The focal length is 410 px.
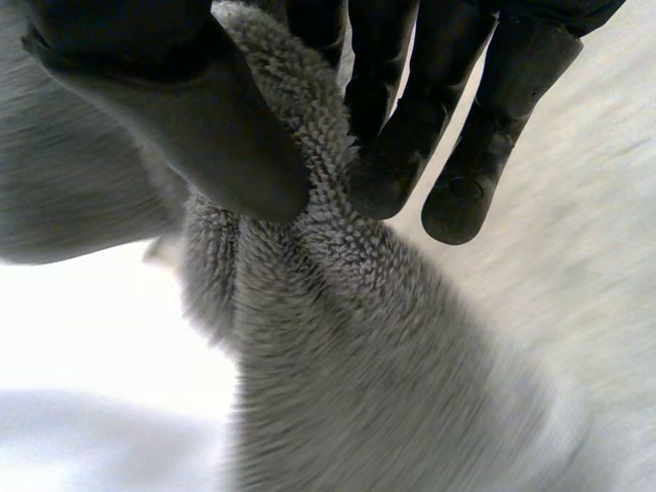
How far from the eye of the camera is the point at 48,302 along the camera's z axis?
1.894ft

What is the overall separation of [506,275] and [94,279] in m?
0.65

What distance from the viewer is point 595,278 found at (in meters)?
0.53

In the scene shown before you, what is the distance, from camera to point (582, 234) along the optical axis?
542mm

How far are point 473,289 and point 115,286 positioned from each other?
57.5 centimetres

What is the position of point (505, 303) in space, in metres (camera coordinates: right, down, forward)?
(0.260, 0.088, 0.577)

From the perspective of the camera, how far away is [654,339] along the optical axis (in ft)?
1.60

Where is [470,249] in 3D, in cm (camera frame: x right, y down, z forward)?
(22.4, 1.1, 61.6)

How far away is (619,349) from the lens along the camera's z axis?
504 millimetres

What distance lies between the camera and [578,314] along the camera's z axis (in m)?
0.53

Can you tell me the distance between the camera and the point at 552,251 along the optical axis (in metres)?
0.56

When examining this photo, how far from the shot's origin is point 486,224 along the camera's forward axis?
608 mm

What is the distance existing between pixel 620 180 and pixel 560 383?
281 millimetres

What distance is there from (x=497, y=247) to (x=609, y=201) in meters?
0.15

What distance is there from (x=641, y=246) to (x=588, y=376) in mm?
179

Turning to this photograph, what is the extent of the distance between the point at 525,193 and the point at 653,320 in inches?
8.75

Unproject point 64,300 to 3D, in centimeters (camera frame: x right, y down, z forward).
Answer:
(-38.5, 8.6, 59.2)

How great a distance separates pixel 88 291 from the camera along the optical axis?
0.63 metres
